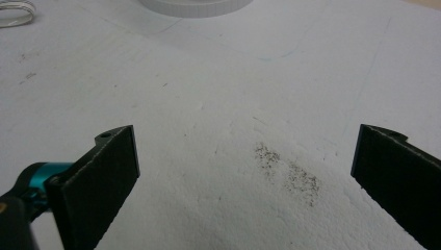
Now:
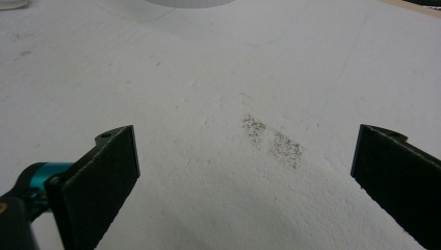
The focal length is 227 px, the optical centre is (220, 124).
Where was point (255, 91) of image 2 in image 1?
[268, 114]
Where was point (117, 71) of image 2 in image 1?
[122, 94]
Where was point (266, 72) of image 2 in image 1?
[280, 91]
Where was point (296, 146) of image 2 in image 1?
[313, 180]
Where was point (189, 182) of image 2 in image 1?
[199, 223]
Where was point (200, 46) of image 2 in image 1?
[208, 62]
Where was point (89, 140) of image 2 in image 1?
hidden
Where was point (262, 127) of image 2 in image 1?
[276, 158]
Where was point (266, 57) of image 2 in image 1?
[279, 74]
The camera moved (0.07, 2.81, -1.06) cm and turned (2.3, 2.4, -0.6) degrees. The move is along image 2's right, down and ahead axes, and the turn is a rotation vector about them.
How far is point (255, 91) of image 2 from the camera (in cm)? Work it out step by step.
Match in image 1: (268, 114)
Lens distortion: small
Corrected for the turn = (268, 114) rotated by (-2.3, -2.4, 0.6) degrees = (258, 124)
Shift in y = 124 − 91 = 33 px
Pixels from centre = 124 − 124 = 0 px
Depth = (focal length × move down − pixels from centre × move ahead) / shift = (227 × 2.81 − 0 × (-1.06)) / 33 = (637.87 − 0) / 33 = 637.87 / 33 = 19.3 cm
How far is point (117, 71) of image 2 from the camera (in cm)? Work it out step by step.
Match in image 1: (122, 94)
Lens distortion: small
Corrected for the turn = (122, 94) rotated by (-2.3, -2.4, 0.6) degrees = (111, 102)
Shift in y = 102 − 71 = 31 px
Pixels from centre = 102 − 124 = -22 px
Depth = (focal length × move down − pixels from centre × move ahead) / shift = (227 × 2.81 − (-22) × (-1.06)) / 31 = (637.87 − 23.32) / 31 = 614.55 / 31 = 19.8 cm
